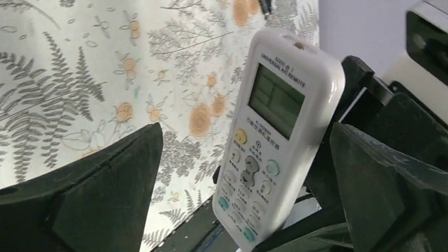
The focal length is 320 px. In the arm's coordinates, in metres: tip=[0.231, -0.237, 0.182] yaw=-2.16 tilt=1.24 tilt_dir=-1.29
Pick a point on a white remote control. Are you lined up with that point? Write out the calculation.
White remote control: at (292, 84)
Going straight down, the gripper lands at: (248, 130)
Gap right in the picture ~ -0.002 m
Gap up in the picture ~ 0.021 m
Picture right, in the arm's axes = (cos(yaw), sin(yaw)) = (cos(-2.16), sin(-2.16)) = (-0.556, -0.831)
Picture up, in the arm's axes = (-sin(yaw), cos(yaw)) = (0.831, -0.556)
Move = gap right * picture right + gap up * picture up = -0.002 * (-0.556, -0.831) + 0.021 * (0.831, -0.556) = (0.019, -0.010) m
Target = tip + move = (0.231, -0.237) + (0.019, -0.010) = (0.250, -0.247) m
Length of the move = sqrt(0.019**2 + (-0.010)**2) = 0.021 m
Lined up (within 0.02 m)? 0.021 >= 0.02, so no
